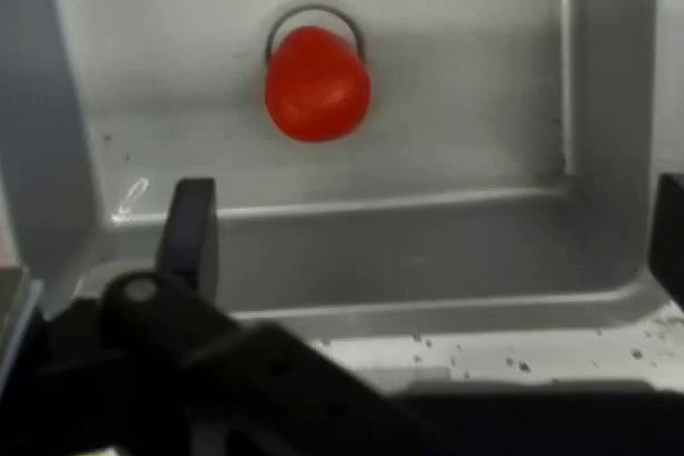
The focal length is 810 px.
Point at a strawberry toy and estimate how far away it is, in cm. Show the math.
Pixel: (317, 87)
Opposite edges: (266, 84), (370, 84)
Size in pixels = 370 − 266 = 104 px
True size ≈ 4.0 cm
Distance from the camera = focal length × true size / size in pixels = 810 × 4.0 / 104 = 31.2 cm
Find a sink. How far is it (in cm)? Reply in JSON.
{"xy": [468, 115], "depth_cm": 34.4}
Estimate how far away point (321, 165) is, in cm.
35.9
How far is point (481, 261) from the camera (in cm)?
31.5
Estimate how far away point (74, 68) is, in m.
0.349
